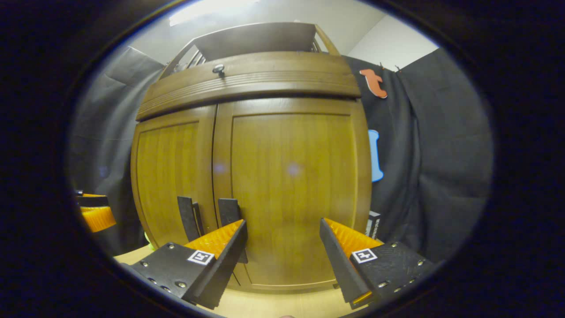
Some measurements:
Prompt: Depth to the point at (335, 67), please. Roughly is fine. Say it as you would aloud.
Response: Twenty-three centimetres

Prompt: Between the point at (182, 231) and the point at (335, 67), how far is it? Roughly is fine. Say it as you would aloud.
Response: Fifty-two centimetres

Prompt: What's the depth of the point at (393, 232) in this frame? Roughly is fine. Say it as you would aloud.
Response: Sixty-nine centimetres

